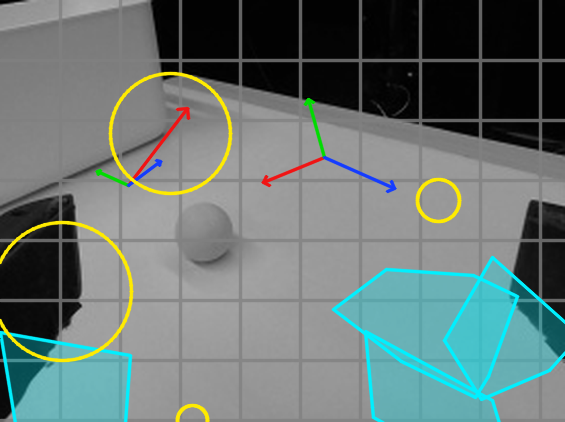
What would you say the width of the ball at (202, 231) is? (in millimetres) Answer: 39
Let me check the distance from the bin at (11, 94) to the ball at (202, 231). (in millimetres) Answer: 210
